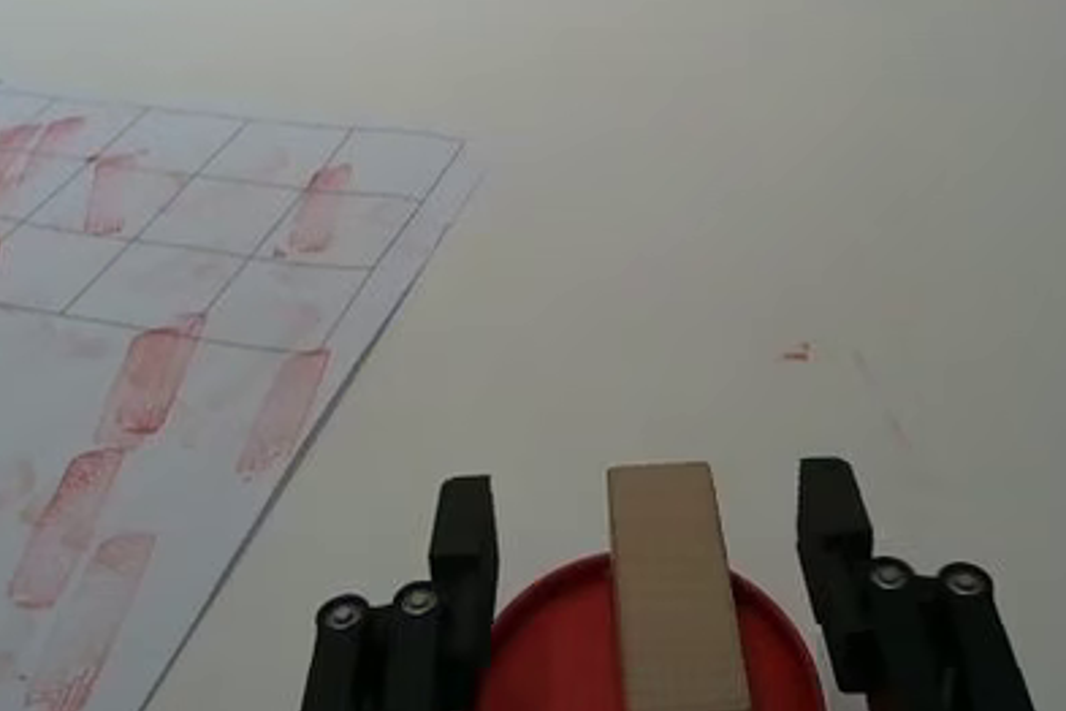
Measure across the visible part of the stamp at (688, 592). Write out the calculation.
Real span ≈ 1.6 cm
Edges: (615, 600), (731, 588)
Span in the image = sqrt((731 - 615)^2 + (600 - 588)^2) = 117 px
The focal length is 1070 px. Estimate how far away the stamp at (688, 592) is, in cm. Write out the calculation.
Distance from the camera = focal length * real span / span in the image = 1070 * 1.6 / 117 = 14.6 cm
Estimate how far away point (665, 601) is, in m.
0.148
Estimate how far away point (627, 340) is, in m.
0.267
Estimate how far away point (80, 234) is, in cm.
30.8
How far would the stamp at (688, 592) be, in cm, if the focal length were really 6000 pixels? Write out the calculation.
Distance from the camera = focal length * real span / span in the image = 6000 * 1.6 / 117 = 82.1 cm
